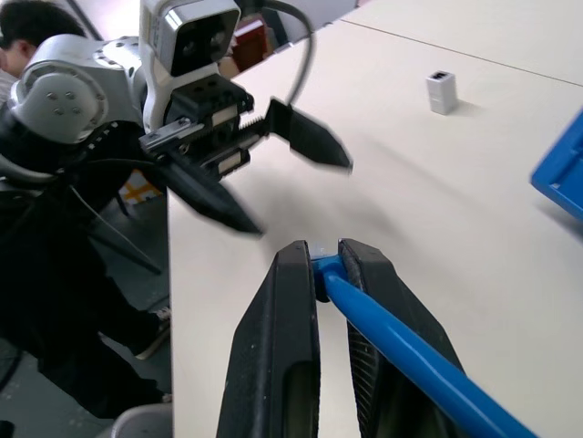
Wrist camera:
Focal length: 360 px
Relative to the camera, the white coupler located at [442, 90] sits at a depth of 32.2 cm.
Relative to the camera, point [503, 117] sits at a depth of 30.7 cm.
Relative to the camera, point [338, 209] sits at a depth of 30.5 cm.
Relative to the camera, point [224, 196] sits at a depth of 18.8 cm.
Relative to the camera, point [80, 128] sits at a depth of 26.4 cm.
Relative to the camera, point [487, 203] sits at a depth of 24.7 cm.
